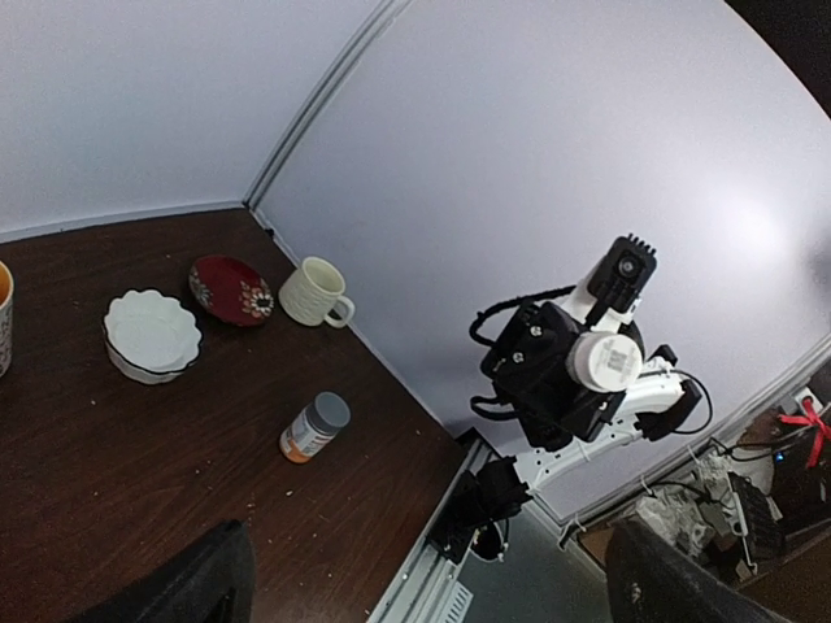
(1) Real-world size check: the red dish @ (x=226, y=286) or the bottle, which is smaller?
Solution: The bottle
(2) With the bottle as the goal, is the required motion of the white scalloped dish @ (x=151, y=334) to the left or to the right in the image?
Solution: Right
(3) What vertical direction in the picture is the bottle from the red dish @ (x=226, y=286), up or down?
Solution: Down
